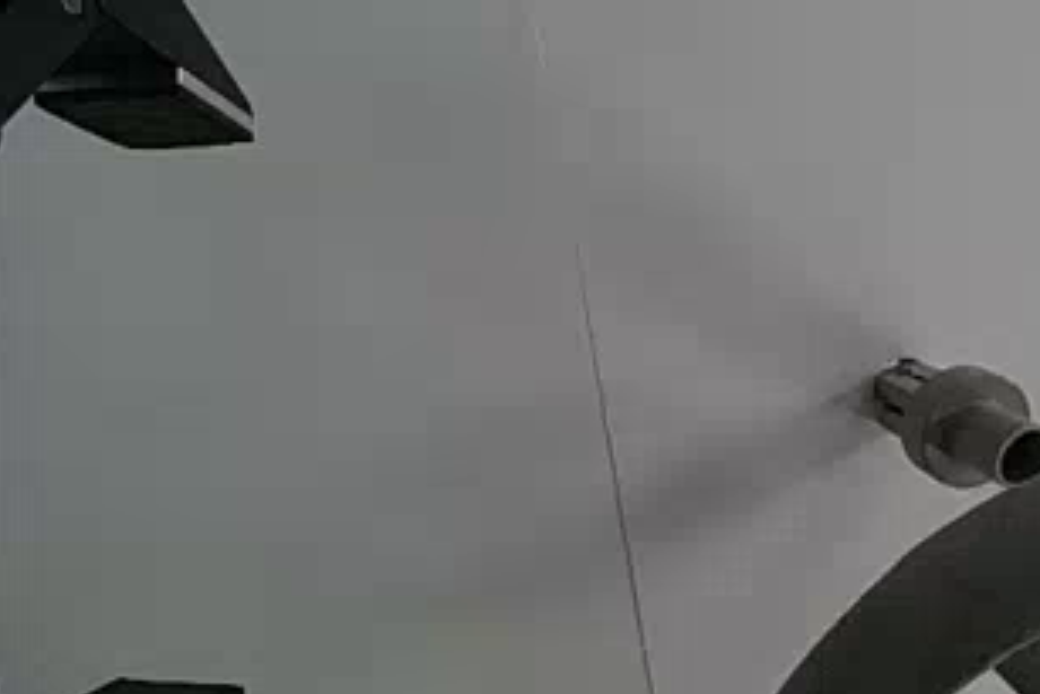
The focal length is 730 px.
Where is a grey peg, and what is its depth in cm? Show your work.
Pixel: (970, 424)
Endpoints: (965, 367), (965, 485)
Apparent span = 485 - 367 = 118 px
True span ≈ 6.6 cm
Depth = focal length * true span / apparent span = 730 * 6.6 / 118 = 40.8 cm
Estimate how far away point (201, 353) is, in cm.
39.9
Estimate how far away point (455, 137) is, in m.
0.40
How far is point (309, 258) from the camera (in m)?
0.40
